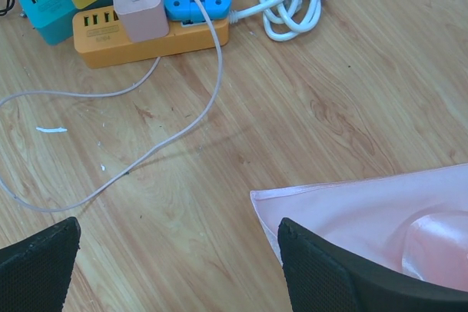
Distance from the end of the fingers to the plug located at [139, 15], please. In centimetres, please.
roughly 22.5 centimetres
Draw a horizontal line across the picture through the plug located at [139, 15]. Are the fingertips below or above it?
below
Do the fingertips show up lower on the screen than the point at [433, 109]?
yes
